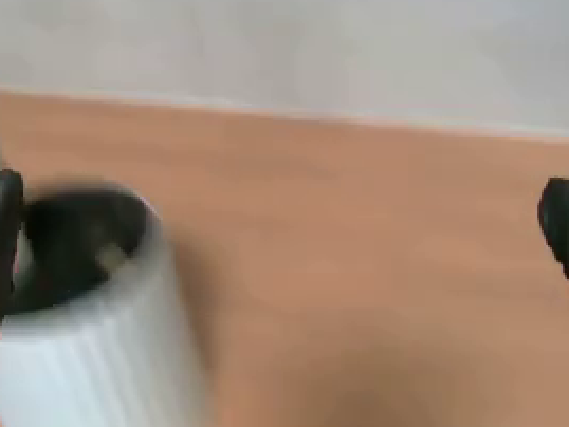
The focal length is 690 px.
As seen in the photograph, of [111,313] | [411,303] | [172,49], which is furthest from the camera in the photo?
[172,49]

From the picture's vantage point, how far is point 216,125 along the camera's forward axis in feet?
2.87

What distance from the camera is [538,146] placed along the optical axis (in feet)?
2.52

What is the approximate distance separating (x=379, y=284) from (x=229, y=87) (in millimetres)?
393

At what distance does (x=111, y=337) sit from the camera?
0.44m

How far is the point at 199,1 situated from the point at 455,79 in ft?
1.05

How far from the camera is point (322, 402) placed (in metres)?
0.54

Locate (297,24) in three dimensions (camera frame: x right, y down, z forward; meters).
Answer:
(0.013, -0.223, 0.815)

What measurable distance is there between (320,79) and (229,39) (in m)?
0.12

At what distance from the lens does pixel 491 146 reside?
30.55 inches

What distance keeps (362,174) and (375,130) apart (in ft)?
0.29

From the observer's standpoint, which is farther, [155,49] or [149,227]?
[155,49]

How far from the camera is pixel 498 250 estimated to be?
652 mm

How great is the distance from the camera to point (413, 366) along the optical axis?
22.07 inches

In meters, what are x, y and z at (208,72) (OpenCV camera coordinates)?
(-0.102, -0.186, 0.904)

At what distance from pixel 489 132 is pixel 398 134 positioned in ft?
0.33

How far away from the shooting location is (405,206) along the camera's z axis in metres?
0.71

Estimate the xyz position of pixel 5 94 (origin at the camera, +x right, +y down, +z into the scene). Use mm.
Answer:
(-420, -180, 1007)

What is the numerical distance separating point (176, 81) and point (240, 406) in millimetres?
522

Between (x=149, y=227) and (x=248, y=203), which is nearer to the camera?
(x=149, y=227)

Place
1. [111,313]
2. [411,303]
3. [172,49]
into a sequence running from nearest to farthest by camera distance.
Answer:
[111,313]
[411,303]
[172,49]

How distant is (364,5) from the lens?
30.39 inches
